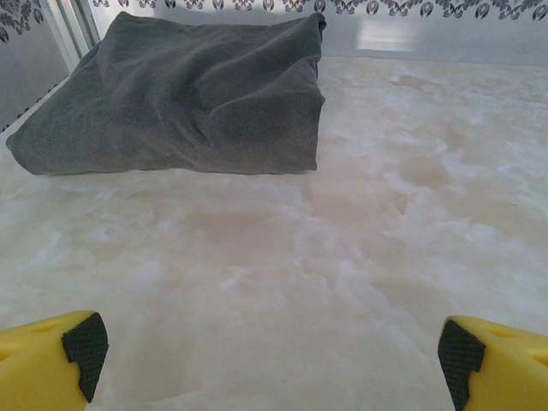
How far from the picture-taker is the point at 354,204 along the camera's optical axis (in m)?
0.225

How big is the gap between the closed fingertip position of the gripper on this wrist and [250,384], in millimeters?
71

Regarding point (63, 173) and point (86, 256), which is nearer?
point (86, 256)

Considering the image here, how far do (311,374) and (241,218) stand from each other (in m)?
0.102

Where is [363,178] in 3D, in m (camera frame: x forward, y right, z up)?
(0.243, 0.069, 0.021)

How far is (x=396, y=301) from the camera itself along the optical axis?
176mm

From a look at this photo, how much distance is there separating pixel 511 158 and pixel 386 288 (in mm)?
166

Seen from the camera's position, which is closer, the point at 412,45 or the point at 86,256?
the point at 86,256

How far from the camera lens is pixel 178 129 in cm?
20.9

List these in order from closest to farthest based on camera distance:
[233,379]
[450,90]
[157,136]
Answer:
[233,379] → [157,136] → [450,90]

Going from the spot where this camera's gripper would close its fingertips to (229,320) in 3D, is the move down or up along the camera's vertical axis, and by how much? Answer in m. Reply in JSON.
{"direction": "down", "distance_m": 0.022}

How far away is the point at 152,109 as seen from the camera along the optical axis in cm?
21.0

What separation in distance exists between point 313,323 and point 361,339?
24 mm

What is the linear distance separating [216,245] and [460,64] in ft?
1.148

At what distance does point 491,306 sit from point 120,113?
0.238 m

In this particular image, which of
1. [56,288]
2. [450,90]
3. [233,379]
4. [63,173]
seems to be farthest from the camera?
[450,90]

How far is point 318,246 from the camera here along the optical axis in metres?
0.201

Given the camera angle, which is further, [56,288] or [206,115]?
[206,115]

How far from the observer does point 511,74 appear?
35.5 cm

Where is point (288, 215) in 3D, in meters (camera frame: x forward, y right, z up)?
(0.219, 0.013, -0.005)

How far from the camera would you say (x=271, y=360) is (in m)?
0.156

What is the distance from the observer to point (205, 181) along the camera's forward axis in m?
0.242

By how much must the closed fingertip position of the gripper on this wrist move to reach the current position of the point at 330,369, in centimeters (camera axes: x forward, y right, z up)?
(5.9, 2.7, -3.9)

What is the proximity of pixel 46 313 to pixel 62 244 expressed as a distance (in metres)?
0.046

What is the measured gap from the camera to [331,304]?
0.575 ft

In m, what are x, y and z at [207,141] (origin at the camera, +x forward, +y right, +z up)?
(0.213, -0.038, 0.042)

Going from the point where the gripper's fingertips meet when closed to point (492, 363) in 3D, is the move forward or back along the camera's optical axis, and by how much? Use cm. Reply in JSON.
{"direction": "back", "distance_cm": 2.1}
